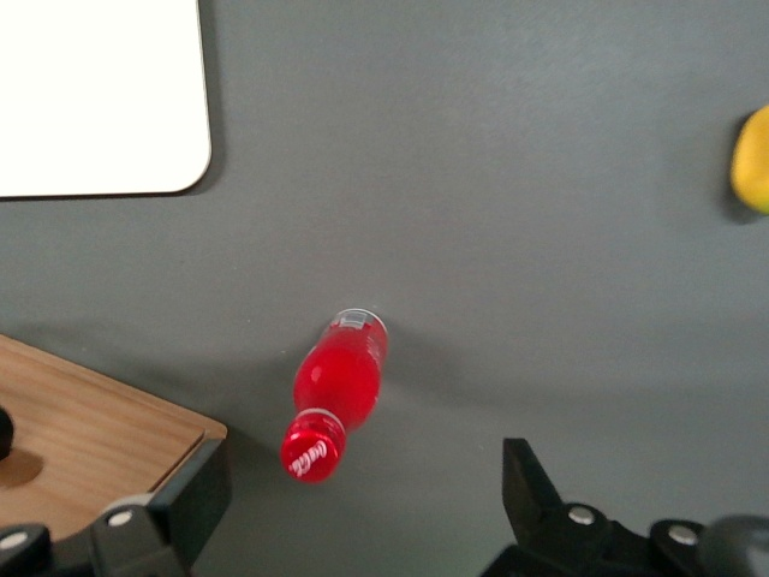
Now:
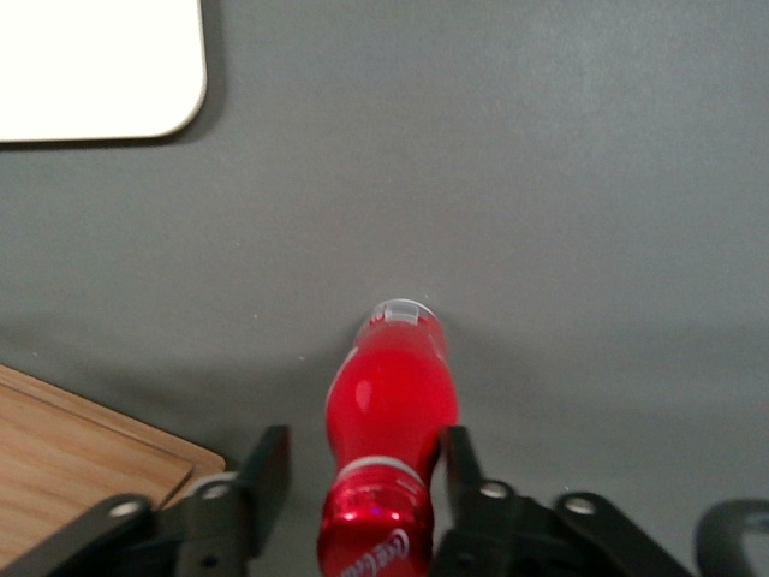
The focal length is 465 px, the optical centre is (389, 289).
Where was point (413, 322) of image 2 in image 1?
[359, 327]
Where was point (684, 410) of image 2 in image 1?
[569, 391]
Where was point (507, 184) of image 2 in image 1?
[434, 225]
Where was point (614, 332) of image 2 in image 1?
[515, 333]
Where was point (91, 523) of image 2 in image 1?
on the gripper
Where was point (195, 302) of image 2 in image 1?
[203, 311]
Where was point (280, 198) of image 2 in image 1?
[266, 235]
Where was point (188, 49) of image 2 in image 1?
[197, 126]
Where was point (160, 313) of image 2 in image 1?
[177, 319]
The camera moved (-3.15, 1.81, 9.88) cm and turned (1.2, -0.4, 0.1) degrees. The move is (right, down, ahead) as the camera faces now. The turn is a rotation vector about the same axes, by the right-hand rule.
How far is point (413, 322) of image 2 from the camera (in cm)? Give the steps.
Match in image 1: (359, 327)
Lens distortion: small
With the camera's turn undone = (359, 327) rotated by (-1.2, 0.4, -0.1) degrees = (362, 337)
Disparity in x = 362 - 413 = -51 px
Pixels from centre = 362 - 389 = -27 px
Depth = (focal length * move right - pixels from centre * move ahead) / disparity = (465 * (-3.15) - (-27) * 9.88) / (-51) = (-1464.75 - (-266.76)) / (-51) = -1197.99 / (-51) = 23.5 cm
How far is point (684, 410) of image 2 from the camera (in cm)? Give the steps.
Match in image 1: (569, 391)
Lens distortion: small
With the camera's turn undone = (569, 391) rotated by (-1.2, 0.4, -0.1) degrees = (574, 401)
Disparity in x = 574 - 684 = -110 px
Pixels from centre = 574 - 389 = 185 px
Depth = (focal length * move right - pixels from centre * move ahead) / disparity = (465 * (-3.15) - 185 * 9.88) / (-110) = (-1464.75 - 1827.8) / (-110) = -3292.55 / (-110) = 29.9 cm
